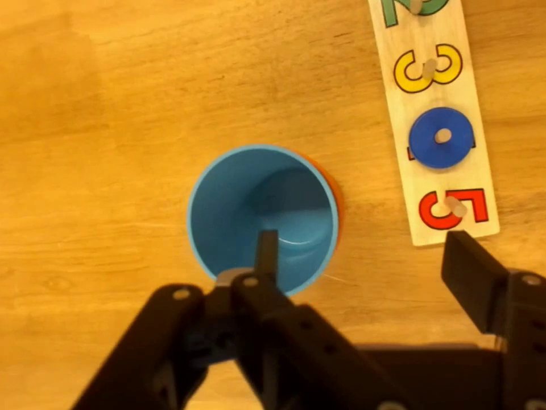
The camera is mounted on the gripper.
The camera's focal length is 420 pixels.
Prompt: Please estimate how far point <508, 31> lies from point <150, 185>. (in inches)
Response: 10.9

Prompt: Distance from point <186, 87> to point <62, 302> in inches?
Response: 8.7

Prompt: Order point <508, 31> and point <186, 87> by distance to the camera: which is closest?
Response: point <508, 31>

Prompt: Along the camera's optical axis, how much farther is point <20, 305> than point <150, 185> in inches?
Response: 2.1

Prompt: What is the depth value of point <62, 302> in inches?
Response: 15.0

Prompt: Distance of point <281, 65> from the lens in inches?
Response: 11.8

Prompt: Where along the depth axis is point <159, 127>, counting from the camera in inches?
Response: 13.1

